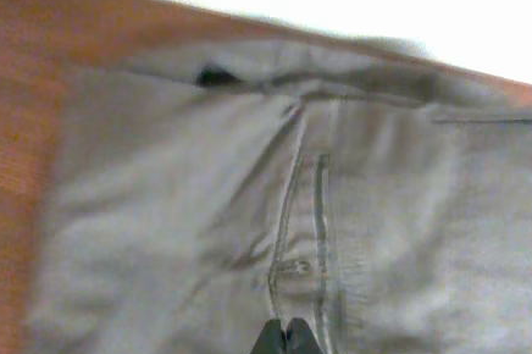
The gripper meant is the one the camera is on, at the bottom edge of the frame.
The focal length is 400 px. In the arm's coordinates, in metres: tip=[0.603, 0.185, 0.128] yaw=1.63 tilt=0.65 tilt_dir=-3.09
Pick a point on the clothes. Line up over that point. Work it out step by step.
Clothes: at (181, 223)
Going straight down, the gripper lands at: (286, 303)
Offset right in the image ≈ -0.062 m
Offset up in the image ≈ 0.045 m
Image right, in the arm's axes = (cos(yaw), sin(yaw)) = (cos(1.63), sin(1.63)) = (-0.059, 0.998)
Image up, in the arm's axes = (-sin(yaw), cos(yaw)) = (-0.998, -0.059)
Move = offset right × image right + offset up × image up = -0.062 × (-0.059, 0.998) + 0.045 × (-0.998, -0.059) = (-0.041, -0.065) m
New position = tip + move = (0.603, 0.185) + (-0.041, -0.065) = (0.562, 0.120) m
Length of the move = √((-0.041)² + (-0.065)²) = 0.077 m
Lined up already (within 0.02 m)? 0.077 ≥ 0.02, so no
